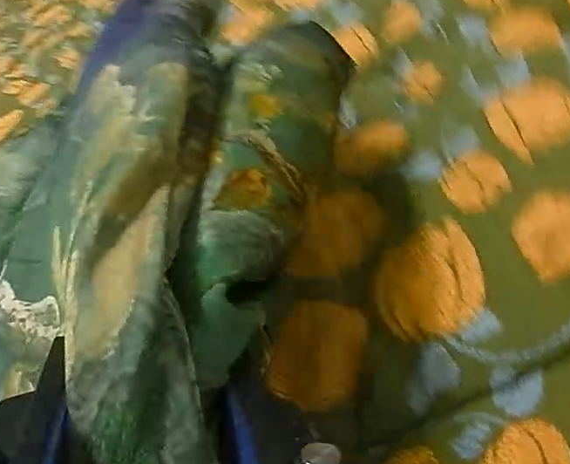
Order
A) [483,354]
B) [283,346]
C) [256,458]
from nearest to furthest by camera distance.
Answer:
[256,458] → [483,354] → [283,346]

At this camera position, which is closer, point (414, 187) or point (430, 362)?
point (430, 362)

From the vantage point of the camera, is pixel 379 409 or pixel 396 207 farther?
pixel 396 207

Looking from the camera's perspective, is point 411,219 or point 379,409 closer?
point 379,409

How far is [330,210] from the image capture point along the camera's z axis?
0.23 meters

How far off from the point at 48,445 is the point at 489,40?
10.45 inches

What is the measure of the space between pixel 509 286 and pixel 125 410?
0.14 meters

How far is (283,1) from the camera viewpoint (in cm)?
37.2

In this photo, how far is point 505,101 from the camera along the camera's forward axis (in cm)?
22.6

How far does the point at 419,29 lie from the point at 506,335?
0.19m

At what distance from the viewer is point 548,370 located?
150mm

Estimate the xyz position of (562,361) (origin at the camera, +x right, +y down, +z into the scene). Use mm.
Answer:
(89, 40, 150)

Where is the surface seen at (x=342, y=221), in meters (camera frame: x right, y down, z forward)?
(0.025, -0.004, 0.227)

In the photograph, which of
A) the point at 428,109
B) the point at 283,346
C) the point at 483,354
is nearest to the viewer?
the point at 483,354

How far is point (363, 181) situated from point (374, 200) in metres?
0.01

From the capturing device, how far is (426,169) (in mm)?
224

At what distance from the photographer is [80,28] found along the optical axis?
53.5cm

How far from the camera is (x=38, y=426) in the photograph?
3.13 inches

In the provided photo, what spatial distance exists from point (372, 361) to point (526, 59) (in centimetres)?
16.2

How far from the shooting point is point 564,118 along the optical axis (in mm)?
204

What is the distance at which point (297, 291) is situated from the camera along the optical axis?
21.4 centimetres

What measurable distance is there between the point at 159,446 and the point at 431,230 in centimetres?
14.5

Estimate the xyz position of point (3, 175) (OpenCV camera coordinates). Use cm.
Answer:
(-16.0, -3.2, 27.6)
